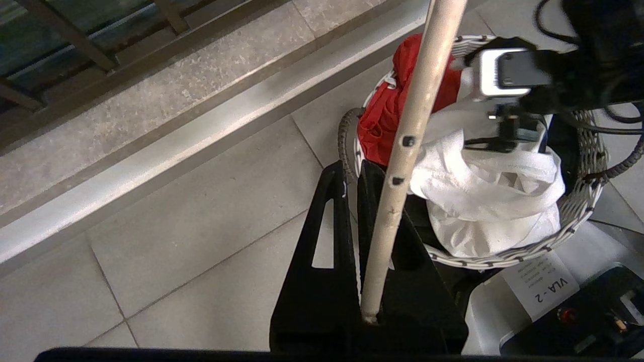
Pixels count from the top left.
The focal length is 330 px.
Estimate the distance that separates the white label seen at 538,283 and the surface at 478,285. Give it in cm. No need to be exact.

10 centimetres

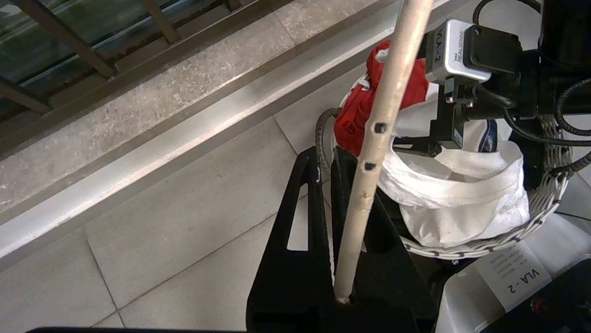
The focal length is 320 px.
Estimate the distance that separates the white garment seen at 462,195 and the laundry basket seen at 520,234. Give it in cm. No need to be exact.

17 centimetres

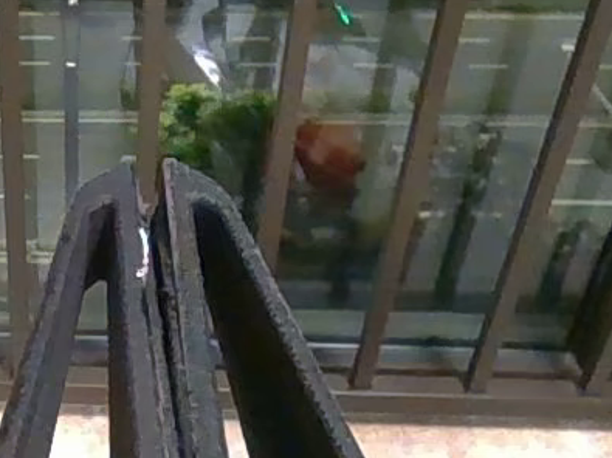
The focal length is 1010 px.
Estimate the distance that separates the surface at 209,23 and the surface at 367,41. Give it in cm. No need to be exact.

14 centimetres

